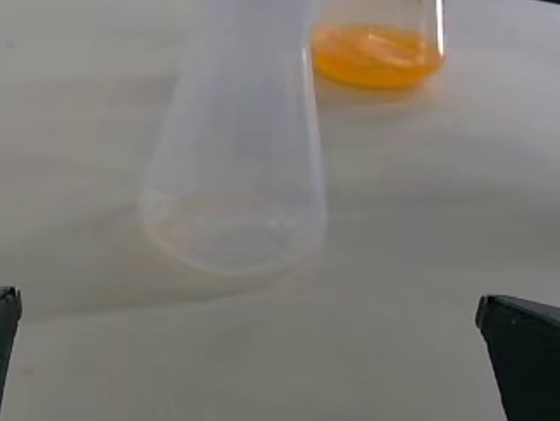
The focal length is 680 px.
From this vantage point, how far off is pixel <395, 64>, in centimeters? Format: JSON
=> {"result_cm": 45.7}
